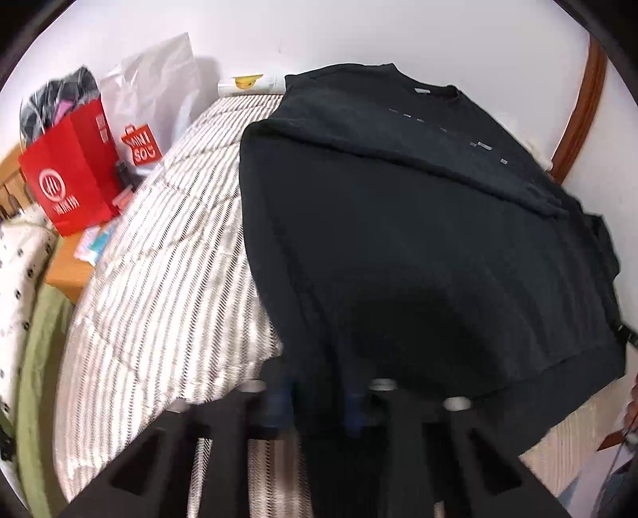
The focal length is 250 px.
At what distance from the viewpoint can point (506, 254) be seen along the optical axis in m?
0.16

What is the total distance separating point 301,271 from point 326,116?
18.8 cm

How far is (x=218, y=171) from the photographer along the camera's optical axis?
0.657 ft

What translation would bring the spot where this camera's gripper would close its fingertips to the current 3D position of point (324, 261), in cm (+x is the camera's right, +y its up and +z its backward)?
(0.6, 4.3, -1.2)

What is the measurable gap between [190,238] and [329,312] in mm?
107

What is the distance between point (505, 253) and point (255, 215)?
0.20 metres

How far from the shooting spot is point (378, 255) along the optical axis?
0.481ft

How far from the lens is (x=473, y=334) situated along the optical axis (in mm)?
122

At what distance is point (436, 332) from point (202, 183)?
21.3cm

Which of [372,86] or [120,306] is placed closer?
[120,306]

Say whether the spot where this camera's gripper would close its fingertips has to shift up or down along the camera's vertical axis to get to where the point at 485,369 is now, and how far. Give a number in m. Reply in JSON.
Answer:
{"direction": "down", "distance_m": 0.020}

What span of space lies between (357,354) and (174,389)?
0.09 metres

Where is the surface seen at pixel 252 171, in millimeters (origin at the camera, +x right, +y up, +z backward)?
(-50, 82, -178)

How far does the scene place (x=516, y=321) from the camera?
0.13 m

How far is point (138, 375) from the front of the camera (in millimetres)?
98

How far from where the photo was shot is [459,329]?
0.12 metres

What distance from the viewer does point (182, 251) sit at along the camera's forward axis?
14.6 centimetres

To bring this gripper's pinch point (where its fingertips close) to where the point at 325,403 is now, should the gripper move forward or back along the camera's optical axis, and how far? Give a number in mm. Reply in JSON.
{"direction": "back", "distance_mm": 33}

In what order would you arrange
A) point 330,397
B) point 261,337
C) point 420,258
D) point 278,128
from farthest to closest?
point 278,128 > point 420,258 > point 261,337 > point 330,397

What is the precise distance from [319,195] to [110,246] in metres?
0.17

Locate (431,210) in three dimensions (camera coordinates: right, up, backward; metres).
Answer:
(0.092, 0.052, -0.174)

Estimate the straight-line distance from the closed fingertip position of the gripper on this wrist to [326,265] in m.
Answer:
0.04

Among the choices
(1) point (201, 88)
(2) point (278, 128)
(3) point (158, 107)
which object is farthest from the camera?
(1) point (201, 88)

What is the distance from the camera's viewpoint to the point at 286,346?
0.11 metres

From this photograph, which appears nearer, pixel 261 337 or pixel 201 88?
pixel 261 337

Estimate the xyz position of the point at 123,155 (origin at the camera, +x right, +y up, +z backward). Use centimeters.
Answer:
(-39.6, 24.8, -34.7)

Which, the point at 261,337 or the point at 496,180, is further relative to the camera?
the point at 496,180
